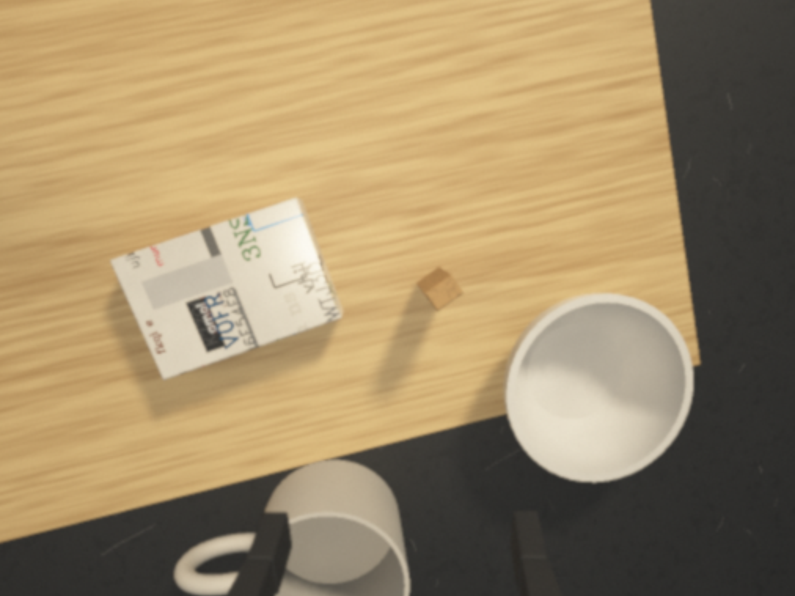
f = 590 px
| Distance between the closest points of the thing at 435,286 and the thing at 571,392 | 0.045 m |
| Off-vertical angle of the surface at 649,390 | 30 degrees |
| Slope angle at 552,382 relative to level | 0 degrees |
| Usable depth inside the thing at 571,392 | 0.042 m |
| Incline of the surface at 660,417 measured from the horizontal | 78 degrees |
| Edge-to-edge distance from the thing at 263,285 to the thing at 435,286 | 0.047 m |
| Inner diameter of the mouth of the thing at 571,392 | 0.101 m |
